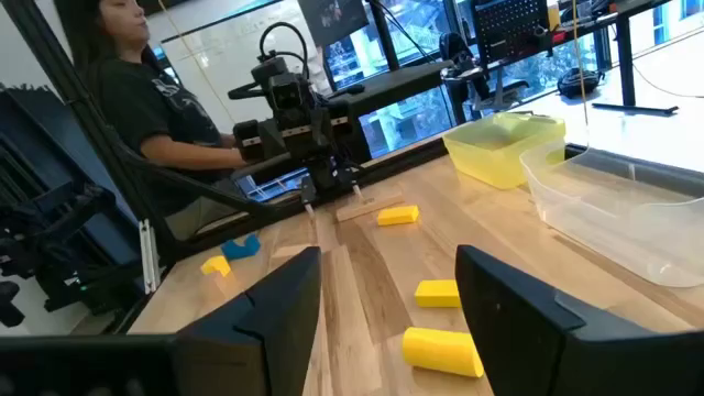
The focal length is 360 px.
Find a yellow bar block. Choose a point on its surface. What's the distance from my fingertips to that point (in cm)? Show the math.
Where the fingertips would meet: pixel (392, 260), depth ≈ 10.9 cm
Yellow bar block: pixel (402, 215), depth ≈ 55.0 cm
Ahead = object depth − fingertip depth = 55.0 − 10.9 = 44.1 cm
Right of the fingertips ≈ 5.7 cm
Down from the fingertips ≈ 0.6 cm
Total distance = √(ahead² + right² + down²) = √(44.1² + 5.7² + 0.6²) = 44.5 cm
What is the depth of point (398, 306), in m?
0.381
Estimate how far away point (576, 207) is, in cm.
39.4
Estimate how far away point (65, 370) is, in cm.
3.7
